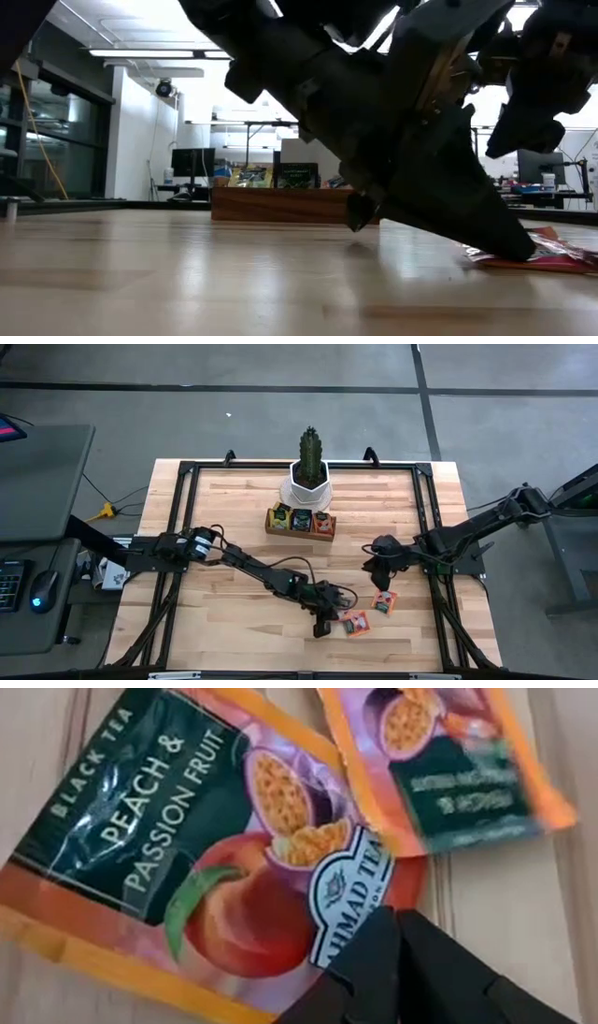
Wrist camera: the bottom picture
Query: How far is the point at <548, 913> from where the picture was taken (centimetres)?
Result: about 11.9 cm
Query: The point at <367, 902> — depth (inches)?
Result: about 4.2 in
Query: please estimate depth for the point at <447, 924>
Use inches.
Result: about 4.4 in
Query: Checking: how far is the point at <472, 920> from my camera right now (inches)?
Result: about 4.5 in
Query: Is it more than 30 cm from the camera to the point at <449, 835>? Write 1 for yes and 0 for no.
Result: 0
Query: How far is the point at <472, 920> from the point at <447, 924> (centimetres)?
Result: about 0.7 cm
